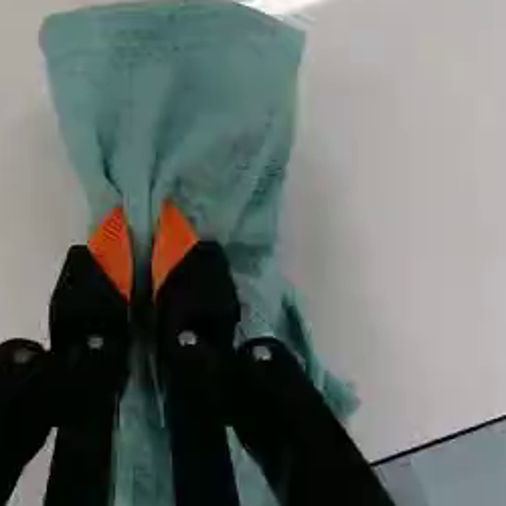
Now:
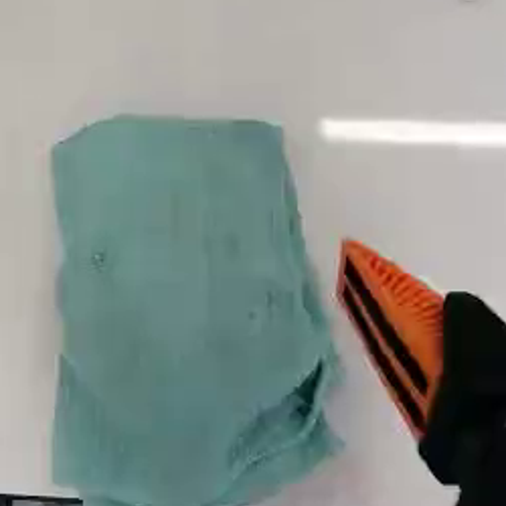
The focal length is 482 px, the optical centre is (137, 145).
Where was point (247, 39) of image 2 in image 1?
out of view
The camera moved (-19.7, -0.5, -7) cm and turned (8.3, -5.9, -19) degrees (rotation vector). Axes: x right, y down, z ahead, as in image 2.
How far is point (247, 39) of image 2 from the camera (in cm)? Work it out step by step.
Match in image 1: out of view, so can't triangulate
Depth ≈ 39.3 cm
